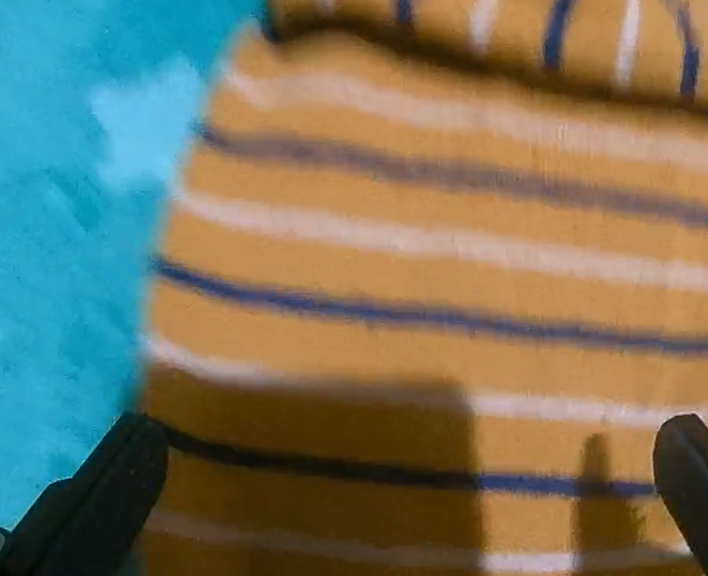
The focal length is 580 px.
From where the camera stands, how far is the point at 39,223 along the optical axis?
0.525 feet

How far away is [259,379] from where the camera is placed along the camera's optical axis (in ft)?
0.45

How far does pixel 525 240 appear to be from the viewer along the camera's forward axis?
14.6cm

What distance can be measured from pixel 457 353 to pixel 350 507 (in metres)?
0.04

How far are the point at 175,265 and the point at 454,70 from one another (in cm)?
9.4

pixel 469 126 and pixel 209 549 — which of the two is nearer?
pixel 209 549

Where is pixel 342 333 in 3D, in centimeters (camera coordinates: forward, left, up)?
(14.0, 0.3, -1.1)

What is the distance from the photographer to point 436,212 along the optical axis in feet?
0.48

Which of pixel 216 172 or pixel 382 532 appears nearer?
pixel 382 532

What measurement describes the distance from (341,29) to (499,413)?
11.2 cm

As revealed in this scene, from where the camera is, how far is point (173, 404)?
134 mm

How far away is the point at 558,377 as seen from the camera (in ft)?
0.45

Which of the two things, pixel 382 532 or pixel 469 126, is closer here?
pixel 382 532

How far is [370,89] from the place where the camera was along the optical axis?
156mm

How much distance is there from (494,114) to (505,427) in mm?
86

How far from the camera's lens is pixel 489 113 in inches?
6.12

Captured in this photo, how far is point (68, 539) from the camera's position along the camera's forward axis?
0.07 meters

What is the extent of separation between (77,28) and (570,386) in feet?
0.66

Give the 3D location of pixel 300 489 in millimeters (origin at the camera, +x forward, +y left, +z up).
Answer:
(131, 13, -47)

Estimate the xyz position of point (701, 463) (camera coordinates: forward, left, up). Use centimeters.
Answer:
(8.4, -5.9, -3.2)

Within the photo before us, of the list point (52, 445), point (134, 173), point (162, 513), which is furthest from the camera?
point (134, 173)

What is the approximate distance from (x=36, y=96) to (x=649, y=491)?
224 millimetres

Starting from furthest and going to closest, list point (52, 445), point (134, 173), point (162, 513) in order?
1. point (134, 173)
2. point (52, 445)
3. point (162, 513)
